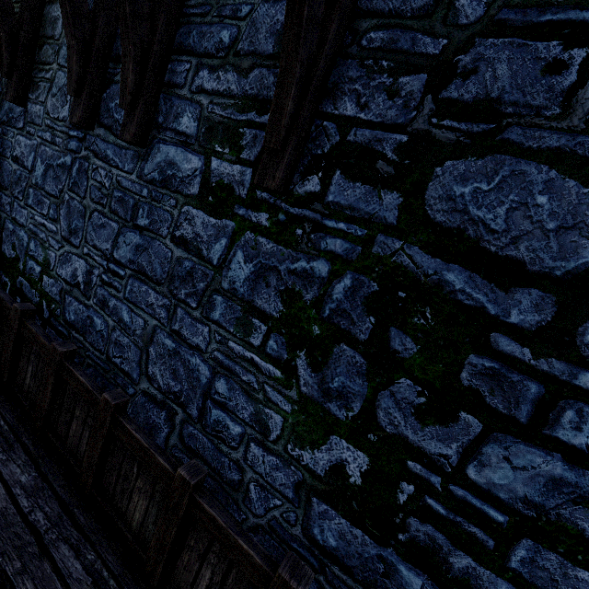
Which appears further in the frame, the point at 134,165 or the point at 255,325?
the point at 134,165

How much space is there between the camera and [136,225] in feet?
9.63

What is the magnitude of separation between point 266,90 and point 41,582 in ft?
13.0

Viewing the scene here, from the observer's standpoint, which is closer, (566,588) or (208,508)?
(566,588)

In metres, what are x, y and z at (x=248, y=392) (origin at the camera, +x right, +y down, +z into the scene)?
(-0.36, 0.77, 2.32)

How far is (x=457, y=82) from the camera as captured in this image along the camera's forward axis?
1.66 m

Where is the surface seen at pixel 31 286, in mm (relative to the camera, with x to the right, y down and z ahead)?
(-3496, -104, 3918)

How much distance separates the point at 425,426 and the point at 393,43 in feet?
7.67

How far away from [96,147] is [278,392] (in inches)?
130

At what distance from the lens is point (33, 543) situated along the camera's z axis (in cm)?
231

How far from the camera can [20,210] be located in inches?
160

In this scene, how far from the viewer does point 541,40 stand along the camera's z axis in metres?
1.49

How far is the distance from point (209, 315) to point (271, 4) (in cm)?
244

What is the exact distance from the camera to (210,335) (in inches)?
98.5

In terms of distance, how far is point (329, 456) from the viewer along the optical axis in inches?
79.4

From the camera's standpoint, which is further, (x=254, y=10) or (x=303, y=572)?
(x=254, y=10)

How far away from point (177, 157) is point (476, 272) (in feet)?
8.46

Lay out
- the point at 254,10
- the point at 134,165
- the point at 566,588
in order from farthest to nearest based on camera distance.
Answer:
1. the point at 134,165
2. the point at 254,10
3. the point at 566,588

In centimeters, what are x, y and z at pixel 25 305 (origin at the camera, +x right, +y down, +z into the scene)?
(-312, 12, 341)

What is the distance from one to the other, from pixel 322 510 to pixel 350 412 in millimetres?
739

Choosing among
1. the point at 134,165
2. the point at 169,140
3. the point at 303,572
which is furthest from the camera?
the point at 134,165

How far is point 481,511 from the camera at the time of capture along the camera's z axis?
162 centimetres

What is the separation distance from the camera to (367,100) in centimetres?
189
